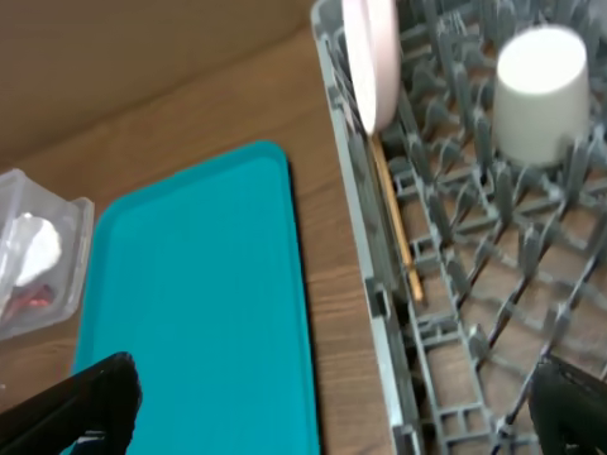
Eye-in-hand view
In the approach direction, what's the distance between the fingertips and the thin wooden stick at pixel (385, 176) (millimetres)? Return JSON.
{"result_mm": 310}
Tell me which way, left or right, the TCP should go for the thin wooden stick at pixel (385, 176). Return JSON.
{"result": "right"}
